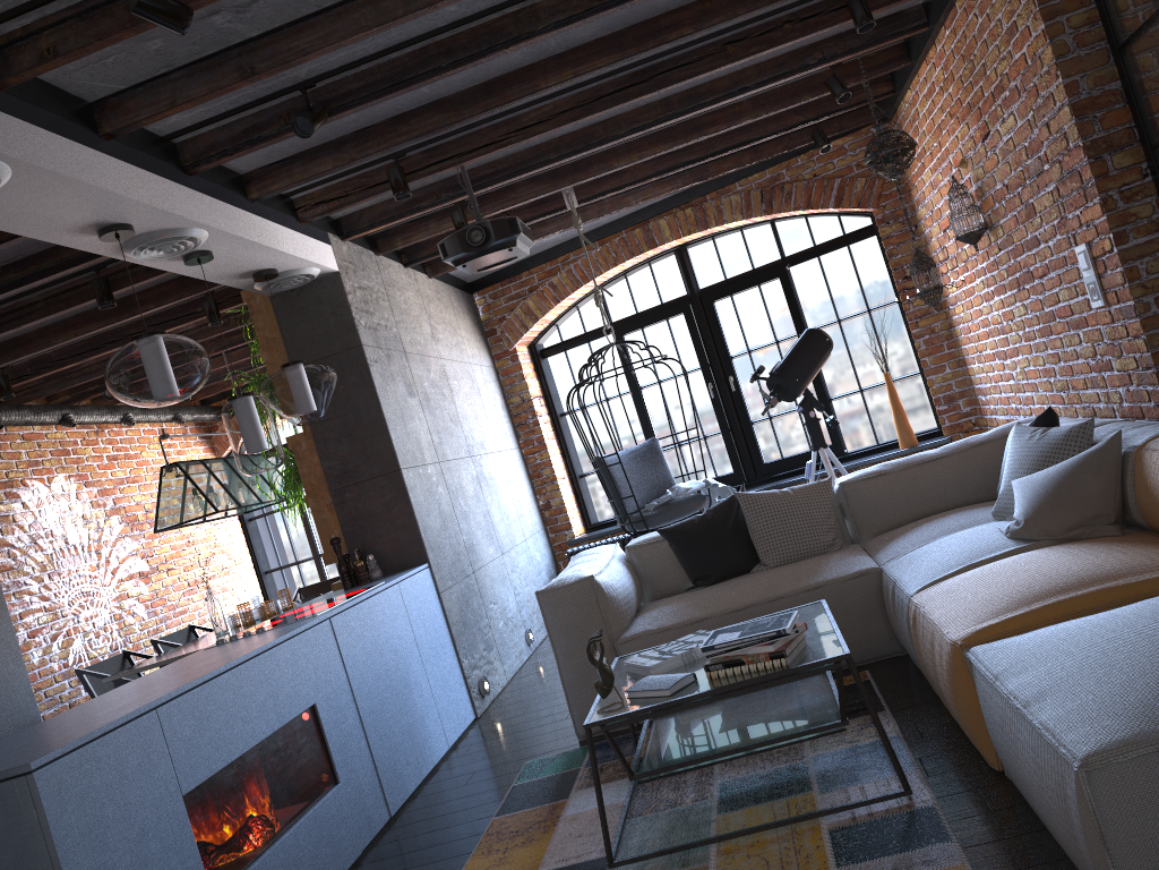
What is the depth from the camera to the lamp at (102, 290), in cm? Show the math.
Edge pixels: (96, 271), (108, 310)
Actual size across the view: about 20.0 cm
Size in pixels = sqrt((108 - 96)^2 + (310 - 271)^2) = 41 px
Focal length: about 1000 px
Depth = focal length * actual size / size in pixels = 1000 * 20.0 / 41 = 487.8 cm
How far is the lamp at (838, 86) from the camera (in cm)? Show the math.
Edge pixels: (830, 69), (850, 99)
Actual size across the view: about 19.1 cm
Size in pixels = sqrt((850 - 830)^2 + (99 - 69)^2) = 36 px
Depth = focal length * actual size / size in pixels = 1000 * 19.1 / 36 = 530.6 cm
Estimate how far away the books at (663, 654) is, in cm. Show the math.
Edge pixels: (624, 663), (710, 633)
Actual size across the view: about 29.4 cm
Size in pixels = sqrt((710 - 624)^2 + (663 - 633)^2) = 91 px
Depth = focal length * actual size / size in pixels = 1000 * 29.4 / 91 = 323.1 cm
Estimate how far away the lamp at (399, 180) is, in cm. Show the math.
Edge pixels: (394, 160), (407, 199)
Actual size across the view: about 19.3 cm
Size in pixels = sqrt((407 - 394)^2 + (199 - 160)^2) = 41 px
Depth = focal length * actual size / size in pixels = 1000 * 19.3 / 41 = 470.7 cm
